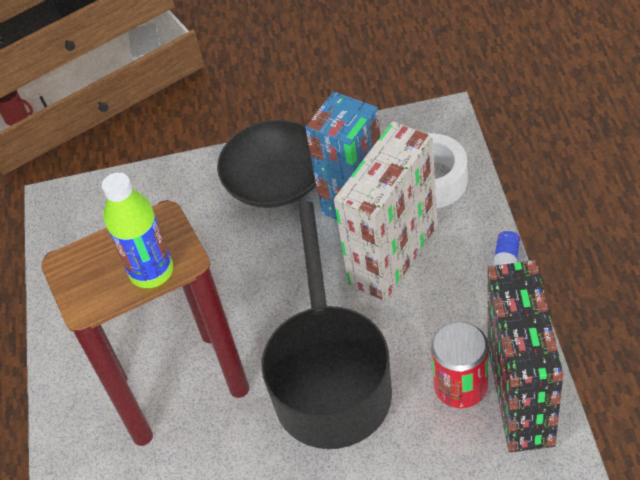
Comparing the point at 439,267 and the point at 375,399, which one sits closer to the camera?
the point at 375,399

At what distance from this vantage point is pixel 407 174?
1517mm

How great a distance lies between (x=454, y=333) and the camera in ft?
4.791

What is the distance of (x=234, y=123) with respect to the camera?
3025 millimetres

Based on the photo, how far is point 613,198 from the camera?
272.4 cm

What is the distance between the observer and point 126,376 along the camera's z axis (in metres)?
1.604

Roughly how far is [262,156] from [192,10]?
1618 mm

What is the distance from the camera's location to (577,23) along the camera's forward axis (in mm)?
3100

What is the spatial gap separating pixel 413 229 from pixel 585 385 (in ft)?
3.217

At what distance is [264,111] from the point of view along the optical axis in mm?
3038

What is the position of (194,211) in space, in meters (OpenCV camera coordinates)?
(-0.200, -0.045, 1.780)

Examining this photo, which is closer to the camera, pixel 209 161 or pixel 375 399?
pixel 375 399

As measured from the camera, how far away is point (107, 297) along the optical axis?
1327 millimetres

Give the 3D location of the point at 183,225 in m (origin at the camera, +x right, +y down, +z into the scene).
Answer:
(-0.168, -0.018, 1.380)

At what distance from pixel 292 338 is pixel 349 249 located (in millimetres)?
149

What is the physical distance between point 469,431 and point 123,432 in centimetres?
47.7

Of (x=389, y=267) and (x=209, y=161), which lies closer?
(x=389, y=267)
